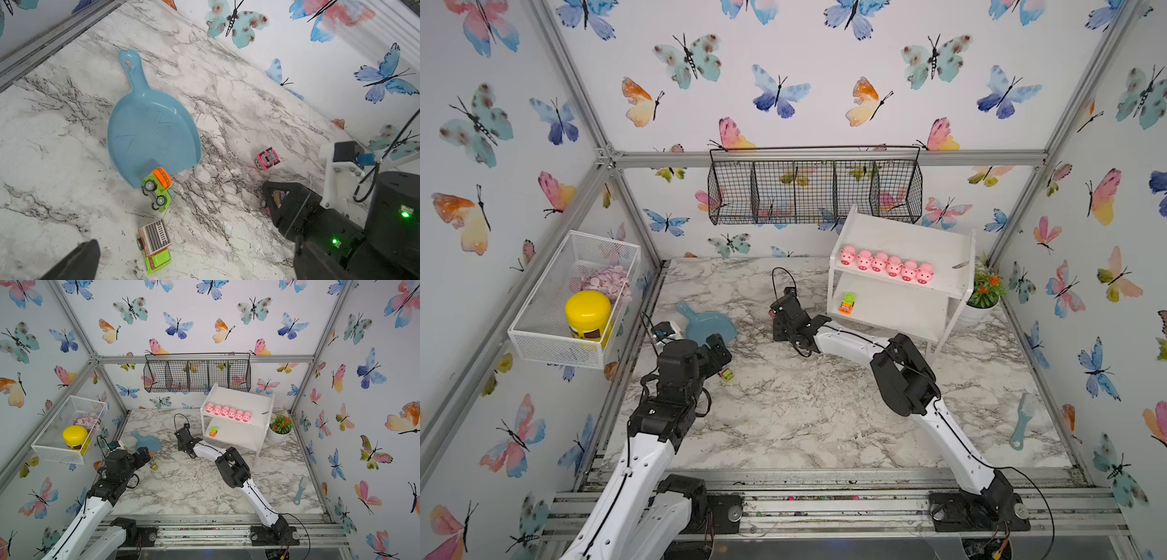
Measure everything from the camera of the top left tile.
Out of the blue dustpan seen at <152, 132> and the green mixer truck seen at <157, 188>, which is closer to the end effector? green mixer truck
